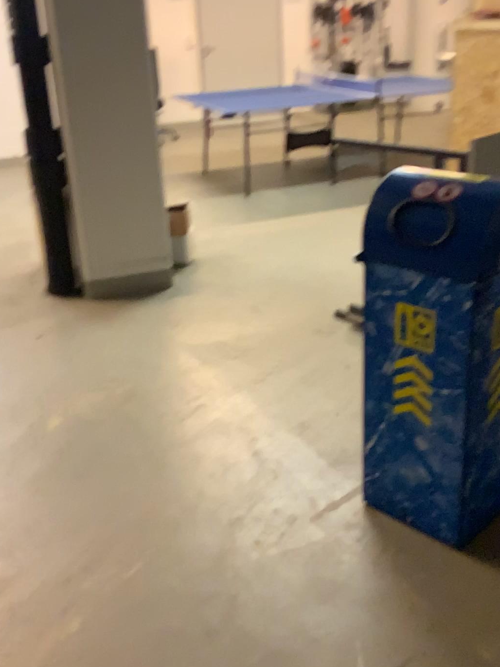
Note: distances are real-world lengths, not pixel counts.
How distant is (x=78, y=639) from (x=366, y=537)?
2.91ft

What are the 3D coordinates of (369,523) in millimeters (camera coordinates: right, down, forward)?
(384, 603, 2461)

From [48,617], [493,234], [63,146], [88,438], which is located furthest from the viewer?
[63,146]

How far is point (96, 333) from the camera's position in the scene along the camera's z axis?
4.03 metres

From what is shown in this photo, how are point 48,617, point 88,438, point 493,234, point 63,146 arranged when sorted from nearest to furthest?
point 493,234 → point 48,617 → point 88,438 → point 63,146

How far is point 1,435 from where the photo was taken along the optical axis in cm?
312

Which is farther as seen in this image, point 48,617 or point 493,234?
point 48,617

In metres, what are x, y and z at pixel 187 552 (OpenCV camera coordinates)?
(-0.19, 0.67, 2.38)

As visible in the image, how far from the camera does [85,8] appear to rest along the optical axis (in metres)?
3.84

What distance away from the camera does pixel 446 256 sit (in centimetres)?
200

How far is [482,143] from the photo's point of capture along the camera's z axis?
3475 millimetres

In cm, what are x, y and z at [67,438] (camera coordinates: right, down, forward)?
(-72, 41, 306)

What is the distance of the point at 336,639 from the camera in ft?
6.66

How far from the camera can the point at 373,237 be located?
2.16m

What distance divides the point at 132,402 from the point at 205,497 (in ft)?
2.63

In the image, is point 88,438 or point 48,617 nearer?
point 48,617

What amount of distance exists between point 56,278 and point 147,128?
3.32 feet

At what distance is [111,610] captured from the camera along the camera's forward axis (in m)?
2.18

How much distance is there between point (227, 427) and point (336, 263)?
2112 mm

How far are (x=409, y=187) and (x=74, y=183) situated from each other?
248cm

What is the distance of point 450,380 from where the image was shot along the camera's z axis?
211 cm

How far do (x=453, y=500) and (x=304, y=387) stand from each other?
1180 mm
